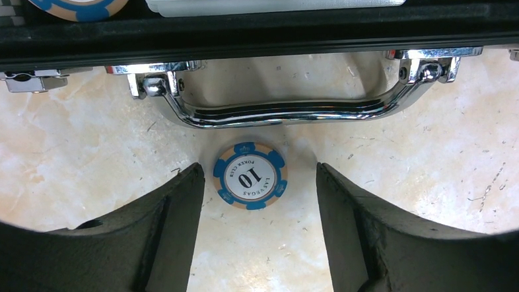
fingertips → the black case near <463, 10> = 0.106 m
